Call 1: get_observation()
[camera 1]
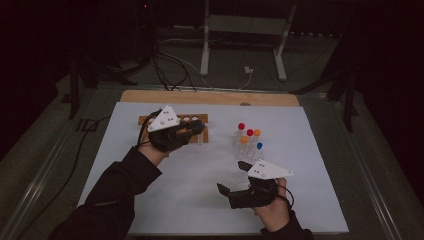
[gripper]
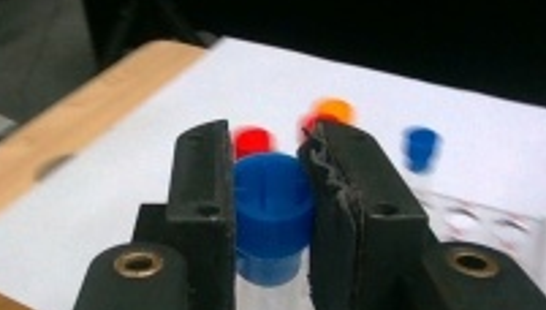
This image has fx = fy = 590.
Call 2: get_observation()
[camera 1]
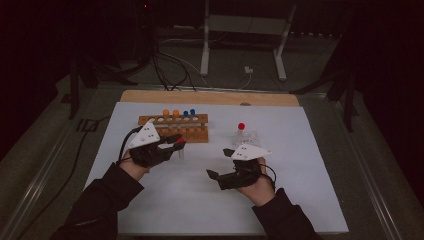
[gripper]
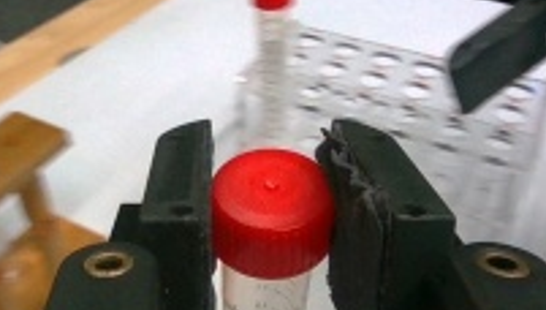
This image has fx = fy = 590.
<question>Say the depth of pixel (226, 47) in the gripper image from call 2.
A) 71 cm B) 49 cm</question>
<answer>B) 49 cm</answer>
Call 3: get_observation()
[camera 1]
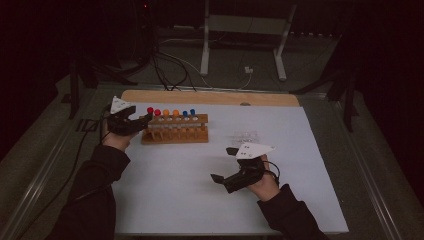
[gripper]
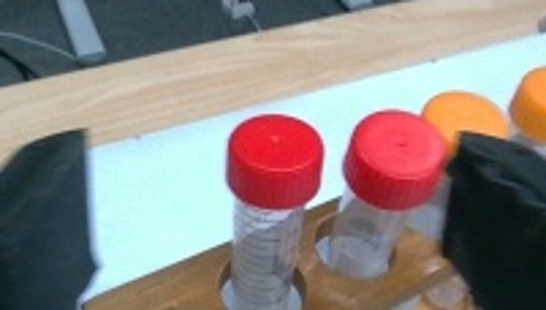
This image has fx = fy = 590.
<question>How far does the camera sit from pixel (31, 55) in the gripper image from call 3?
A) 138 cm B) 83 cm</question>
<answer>A) 138 cm</answer>
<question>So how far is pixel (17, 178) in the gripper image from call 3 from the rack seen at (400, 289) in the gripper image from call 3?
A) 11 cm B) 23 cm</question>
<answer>A) 11 cm</answer>
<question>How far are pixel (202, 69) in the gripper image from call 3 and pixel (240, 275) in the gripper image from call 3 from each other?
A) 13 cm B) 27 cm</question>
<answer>B) 27 cm</answer>
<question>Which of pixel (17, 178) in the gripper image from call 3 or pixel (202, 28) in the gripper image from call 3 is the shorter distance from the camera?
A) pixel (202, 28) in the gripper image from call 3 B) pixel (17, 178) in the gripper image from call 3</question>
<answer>B) pixel (17, 178) in the gripper image from call 3</answer>
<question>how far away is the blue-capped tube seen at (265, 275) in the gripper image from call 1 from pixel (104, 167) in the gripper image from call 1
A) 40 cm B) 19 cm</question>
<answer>A) 40 cm</answer>
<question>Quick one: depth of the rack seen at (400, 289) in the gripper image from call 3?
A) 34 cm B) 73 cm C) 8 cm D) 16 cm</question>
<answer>D) 16 cm</answer>
